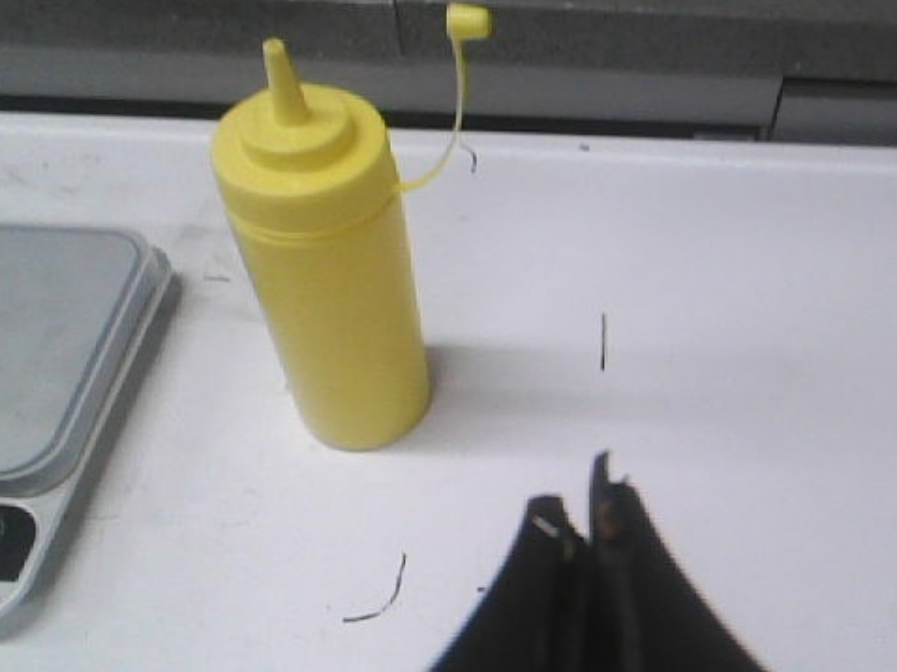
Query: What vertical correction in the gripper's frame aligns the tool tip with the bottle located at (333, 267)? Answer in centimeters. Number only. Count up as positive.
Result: -3.1
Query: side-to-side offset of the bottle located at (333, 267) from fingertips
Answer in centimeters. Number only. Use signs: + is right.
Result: -8.9
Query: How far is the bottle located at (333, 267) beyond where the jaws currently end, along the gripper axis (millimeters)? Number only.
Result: 218
